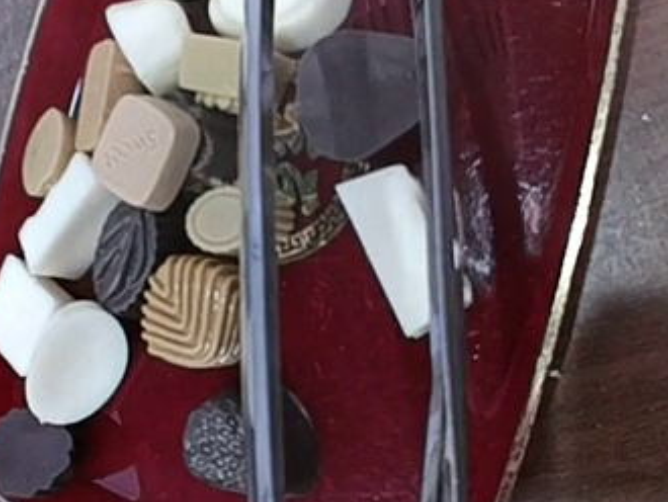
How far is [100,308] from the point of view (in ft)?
0.592

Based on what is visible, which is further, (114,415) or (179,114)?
(114,415)

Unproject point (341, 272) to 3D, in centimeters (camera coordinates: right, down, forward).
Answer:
(0.2, 0.5, 17.0)

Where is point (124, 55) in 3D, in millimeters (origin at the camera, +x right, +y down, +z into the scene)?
(-58, -54, 179)

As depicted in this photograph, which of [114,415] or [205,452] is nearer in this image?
[205,452]

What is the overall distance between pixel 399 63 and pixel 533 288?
2.30 inches

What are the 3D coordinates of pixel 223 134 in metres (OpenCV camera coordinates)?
(-0.028, -0.030, 0.173)

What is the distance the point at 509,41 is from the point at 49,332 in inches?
5.68

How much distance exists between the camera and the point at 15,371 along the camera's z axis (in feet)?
0.673

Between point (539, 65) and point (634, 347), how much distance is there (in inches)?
2.73

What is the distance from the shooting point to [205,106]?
0.562 feet

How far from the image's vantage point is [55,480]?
17.8 centimetres

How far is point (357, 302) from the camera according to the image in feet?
0.551

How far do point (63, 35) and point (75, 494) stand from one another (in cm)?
14.2

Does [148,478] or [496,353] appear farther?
[148,478]

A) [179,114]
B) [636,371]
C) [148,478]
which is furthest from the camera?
[148,478]

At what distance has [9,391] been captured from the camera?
0.204m

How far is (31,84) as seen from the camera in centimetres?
19.4

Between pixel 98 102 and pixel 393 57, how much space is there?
83 mm

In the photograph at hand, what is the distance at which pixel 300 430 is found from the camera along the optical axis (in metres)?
0.166

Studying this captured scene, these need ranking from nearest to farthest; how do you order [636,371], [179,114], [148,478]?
[636,371] → [179,114] → [148,478]

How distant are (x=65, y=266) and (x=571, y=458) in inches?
5.68

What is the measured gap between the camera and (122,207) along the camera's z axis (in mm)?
179
